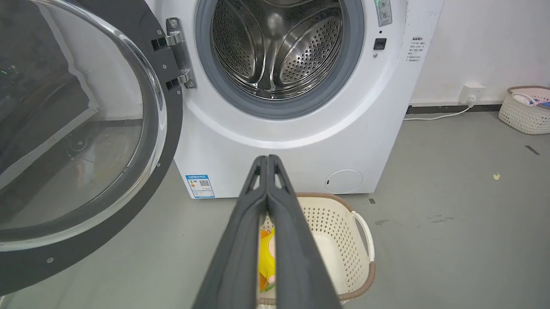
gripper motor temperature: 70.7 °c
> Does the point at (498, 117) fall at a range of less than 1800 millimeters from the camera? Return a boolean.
True
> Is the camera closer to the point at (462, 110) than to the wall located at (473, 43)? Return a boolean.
False
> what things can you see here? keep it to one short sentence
a white front-loading washer, two light-coloured baskets, a power cord and plug, a grey floor and a dark gripper.
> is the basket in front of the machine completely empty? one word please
no
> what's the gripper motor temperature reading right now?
70.7 °c
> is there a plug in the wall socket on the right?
yes, with a white cord
